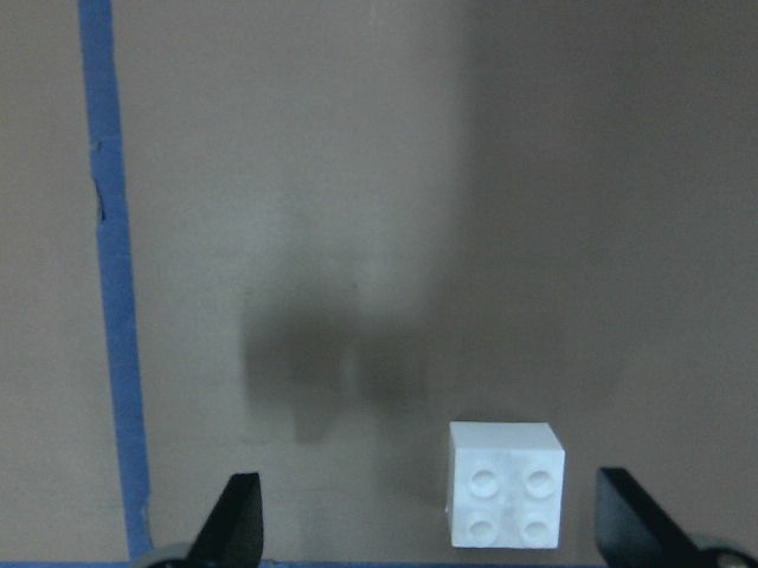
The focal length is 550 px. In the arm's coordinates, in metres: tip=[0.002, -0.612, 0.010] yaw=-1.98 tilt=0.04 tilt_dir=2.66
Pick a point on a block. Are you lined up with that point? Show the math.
Block: at (506, 501)
Where the gripper would land: (420, 451)
Error right in the picture: about 0.024 m
Error up in the picture: about -0.004 m
Picture right, in the arm's axes = (cos(yaw), sin(yaw)) = (cos(-1.98), sin(-1.98)) = (-0.398, -0.917)
Picture up, in the arm's axes = (-sin(yaw), cos(yaw)) = (0.917, -0.398)
Move = error right * picture right + error up * picture up = 0.024 * (-0.398, -0.917) + (-0.004) * (0.917, -0.398) = (-0.013, -0.020) m
Target = tip + move = (0.002, -0.612) + (-0.013, -0.020) = (-0.011, -0.632) m
Distance to move = sqrt((-0.013)^2 + (-0.020)^2) = 0.024 m
Lined up (within 0.02 m)? 0.024 >= 0.02, so no
